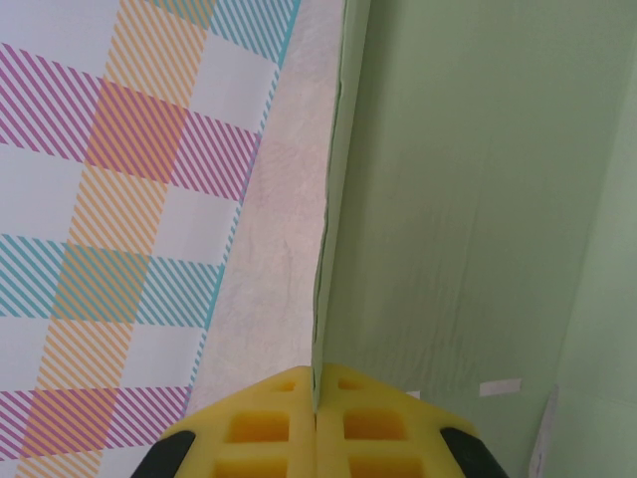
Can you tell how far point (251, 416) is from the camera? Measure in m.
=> 0.070
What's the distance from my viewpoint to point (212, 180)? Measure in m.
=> 0.473
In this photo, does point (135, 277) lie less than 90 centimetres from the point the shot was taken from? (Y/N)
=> Y.
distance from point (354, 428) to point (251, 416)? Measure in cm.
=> 1.9
